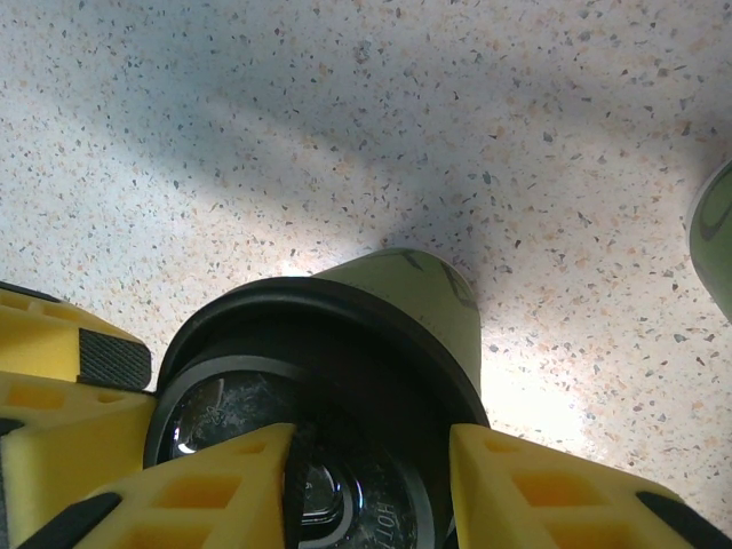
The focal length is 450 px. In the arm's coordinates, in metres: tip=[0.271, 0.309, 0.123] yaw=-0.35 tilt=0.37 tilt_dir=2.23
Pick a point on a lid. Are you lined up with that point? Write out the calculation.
Lid: pixel (343, 378)
Where the gripper would land: (374, 445)
Gap right in the image ≈ -0.003 m
Gap up in the image ≈ 0.018 m
Image right, in the arm's axes = (cos(yaw), sin(yaw)) = (cos(-0.35), sin(-0.35)) = (0.939, -0.343)
Image up, in the arm's axes = (-sin(yaw), cos(yaw)) = (0.343, 0.939)
Move = gap right × image right + gap up × image up = -0.003 × (0.939, -0.343) + 0.018 × (0.343, 0.939) = (0.003, 0.018) m
Goal = tip + move = (0.271, 0.309) + (0.003, 0.018) = (0.274, 0.327) m
Distance to move = √(0.003² + 0.018²) = 0.018 m
Lined up (within 0.02 m)? 0.018 < 0.02, so yes
